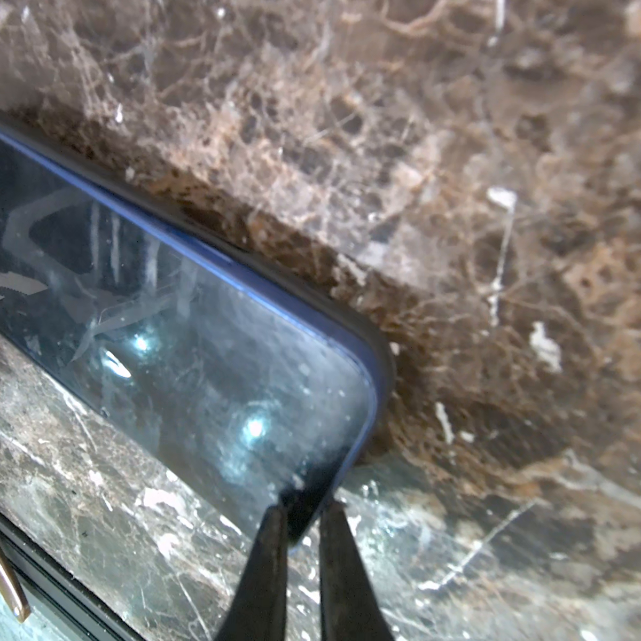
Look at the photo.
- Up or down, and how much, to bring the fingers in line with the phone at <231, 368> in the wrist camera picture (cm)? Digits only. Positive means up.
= 3.9
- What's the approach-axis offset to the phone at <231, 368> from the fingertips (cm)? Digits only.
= 0.9
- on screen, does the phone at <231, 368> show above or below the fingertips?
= above
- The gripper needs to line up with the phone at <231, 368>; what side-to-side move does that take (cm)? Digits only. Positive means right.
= -1.6
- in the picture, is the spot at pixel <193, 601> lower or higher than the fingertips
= lower
